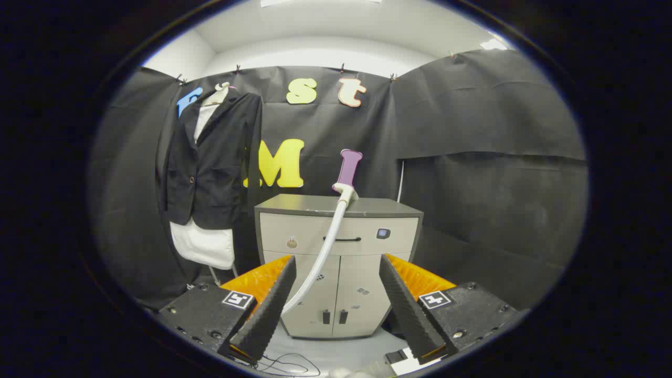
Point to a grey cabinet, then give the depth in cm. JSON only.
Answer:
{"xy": [338, 263], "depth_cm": 48.1}

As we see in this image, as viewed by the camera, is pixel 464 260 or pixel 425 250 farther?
pixel 425 250

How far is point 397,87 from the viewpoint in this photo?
0.881 m

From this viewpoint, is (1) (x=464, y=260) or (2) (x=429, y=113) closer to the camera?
(1) (x=464, y=260)

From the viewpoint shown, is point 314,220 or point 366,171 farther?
point 366,171

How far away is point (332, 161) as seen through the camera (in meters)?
0.978

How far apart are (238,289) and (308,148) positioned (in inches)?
37.22

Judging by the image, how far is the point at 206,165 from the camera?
450 millimetres

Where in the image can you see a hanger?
[218,94]

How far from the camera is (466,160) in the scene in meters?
0.560

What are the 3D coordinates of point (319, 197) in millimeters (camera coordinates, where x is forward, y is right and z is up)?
(753, -93, -29)

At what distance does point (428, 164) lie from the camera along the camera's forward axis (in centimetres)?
78.3

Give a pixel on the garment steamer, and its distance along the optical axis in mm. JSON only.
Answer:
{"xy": [347, 173], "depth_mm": 1000}

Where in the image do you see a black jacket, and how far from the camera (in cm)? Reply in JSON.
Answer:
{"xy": [210, 157], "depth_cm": 45.7}

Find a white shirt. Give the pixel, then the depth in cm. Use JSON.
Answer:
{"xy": [203, 244], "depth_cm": 42.4}

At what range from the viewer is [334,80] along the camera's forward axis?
910mm

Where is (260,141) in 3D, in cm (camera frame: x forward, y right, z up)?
(59.1, -32.0, 22.8)

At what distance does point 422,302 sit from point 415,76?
1.163m

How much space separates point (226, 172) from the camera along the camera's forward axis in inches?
18.90

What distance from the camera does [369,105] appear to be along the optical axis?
0.960 m

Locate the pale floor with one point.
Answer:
(336, 349)

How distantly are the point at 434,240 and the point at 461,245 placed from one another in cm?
16.8

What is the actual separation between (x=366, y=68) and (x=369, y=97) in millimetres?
326
